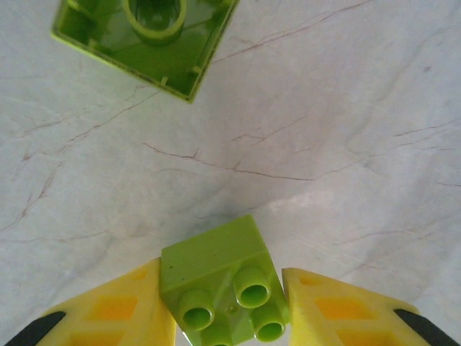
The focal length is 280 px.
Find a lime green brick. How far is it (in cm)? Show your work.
Location: (221, 292)
Endpoints: (171, 313), (275, 271)
Size in pixels = √((275 - 171)² + (313 - 271)²) = 112 px
True size ≈ 3.1 cm
Depth = focal length · true size / size in pixels = 280 · 3.1 / 112 = 7.8 cm
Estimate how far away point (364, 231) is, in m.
0.117
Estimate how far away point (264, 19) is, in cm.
8.5
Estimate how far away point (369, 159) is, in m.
0.107
